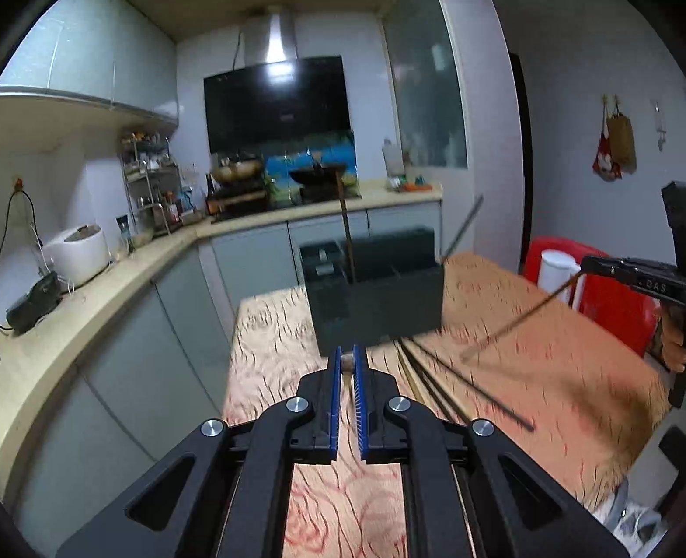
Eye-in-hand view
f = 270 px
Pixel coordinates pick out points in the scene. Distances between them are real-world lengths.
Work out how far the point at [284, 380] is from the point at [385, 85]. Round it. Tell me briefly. My estimate is 72 inches.
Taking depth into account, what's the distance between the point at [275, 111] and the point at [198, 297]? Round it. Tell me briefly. approx 44 inches
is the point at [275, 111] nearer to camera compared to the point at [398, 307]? No
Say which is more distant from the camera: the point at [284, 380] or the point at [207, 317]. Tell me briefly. The farther one is the point at [207, 317].
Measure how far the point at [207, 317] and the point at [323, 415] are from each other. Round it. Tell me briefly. Roughly 48 inches in a straight line.
